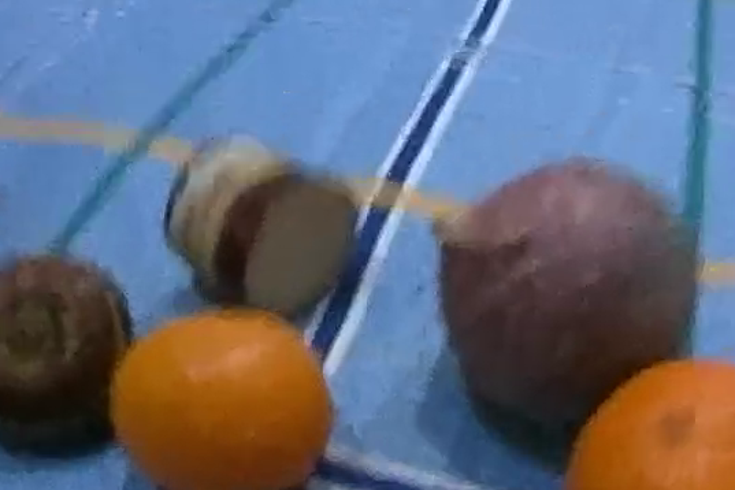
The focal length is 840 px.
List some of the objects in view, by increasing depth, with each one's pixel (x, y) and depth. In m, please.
- purple round vegetable: [571, 279], 0.133 m
- cut brown root vegetable: [258, 229], 0.168 m

